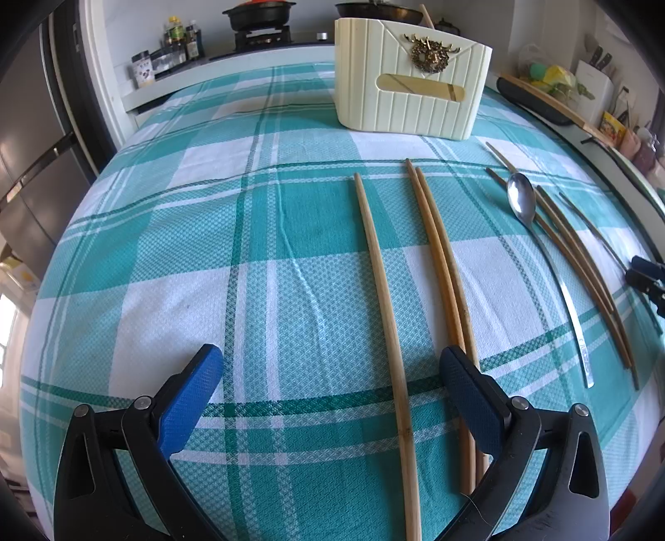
Q: Which of the two, the point at column 503, row 319 or the point at column 316, row 220, is further from the camera?
A: the point at column 316, row 220
Q: Which one's nearer, the point at column 169, row 193 or the point at column 321, row 278?
A: the point at column 321, row 278
Q: I'd like to know how much farther the point at column 355, row 75 is than the point at column 231, row 304 from where the camera is.
A: 6.5 cm
Q: I need to know if the point at column 277, row 202 is closer than 7 cm to the camera. True or false?
A: false
